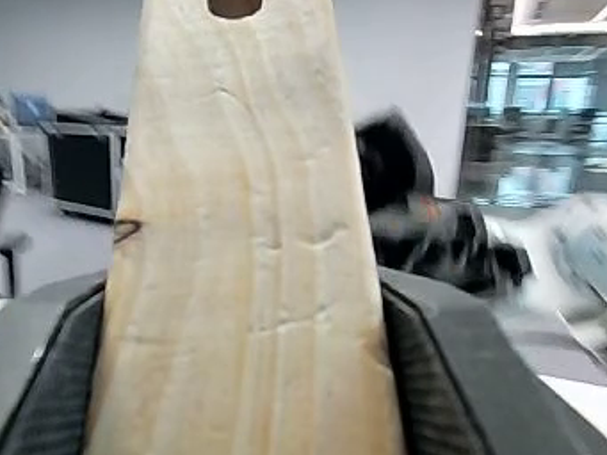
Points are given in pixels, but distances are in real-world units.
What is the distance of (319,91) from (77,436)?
0.07m

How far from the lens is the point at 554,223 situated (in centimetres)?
29.3

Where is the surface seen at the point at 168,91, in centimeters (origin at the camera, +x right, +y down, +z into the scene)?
(-2.4, -2.4, 9.3)

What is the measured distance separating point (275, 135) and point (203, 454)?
5.1 cm

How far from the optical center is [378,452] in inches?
2.84

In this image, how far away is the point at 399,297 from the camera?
0.266 ft

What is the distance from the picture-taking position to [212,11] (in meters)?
0.10

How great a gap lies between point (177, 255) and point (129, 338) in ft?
0.05

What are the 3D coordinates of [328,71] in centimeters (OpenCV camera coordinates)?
(0.4, -2.8, 9.9)

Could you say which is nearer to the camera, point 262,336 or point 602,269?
point 262,336

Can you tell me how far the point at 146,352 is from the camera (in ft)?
0.24

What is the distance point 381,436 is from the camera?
7.3 centimetres

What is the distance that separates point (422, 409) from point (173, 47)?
73 mm

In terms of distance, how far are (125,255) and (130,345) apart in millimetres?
15

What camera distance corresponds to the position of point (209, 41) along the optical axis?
9.8 centimetres

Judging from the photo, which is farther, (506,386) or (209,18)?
(209,18)

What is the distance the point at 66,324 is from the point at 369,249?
0.05 m

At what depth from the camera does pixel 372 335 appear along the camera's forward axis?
3.10 inches

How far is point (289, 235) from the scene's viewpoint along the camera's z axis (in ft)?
0.28

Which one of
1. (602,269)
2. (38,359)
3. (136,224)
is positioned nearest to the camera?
(38,359)

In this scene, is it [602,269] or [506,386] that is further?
[602,269]

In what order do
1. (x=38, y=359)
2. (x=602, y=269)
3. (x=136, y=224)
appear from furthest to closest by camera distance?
(x=602, y=269)
(x=136, y=224)
(x=38, y=359)

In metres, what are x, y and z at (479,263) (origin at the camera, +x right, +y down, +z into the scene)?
(0.086, 0.019, 0.280)
